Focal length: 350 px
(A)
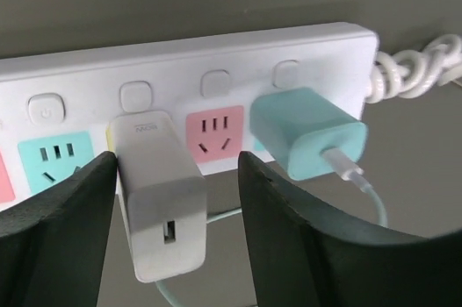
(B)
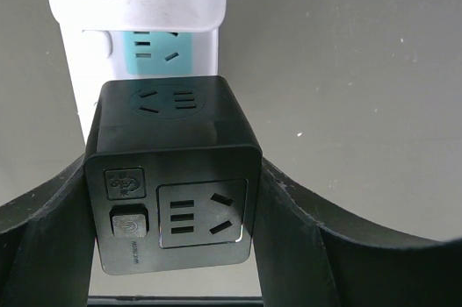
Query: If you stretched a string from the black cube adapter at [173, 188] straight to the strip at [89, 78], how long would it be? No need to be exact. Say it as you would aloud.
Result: ninety-six millimetres
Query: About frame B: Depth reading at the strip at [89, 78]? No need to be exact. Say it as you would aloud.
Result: one hundred eighty-six millimetres
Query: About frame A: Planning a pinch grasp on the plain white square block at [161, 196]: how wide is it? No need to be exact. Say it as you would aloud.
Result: thirty-two millimetres
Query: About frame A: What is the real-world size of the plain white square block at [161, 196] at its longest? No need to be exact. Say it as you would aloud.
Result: seventy-five millimetres
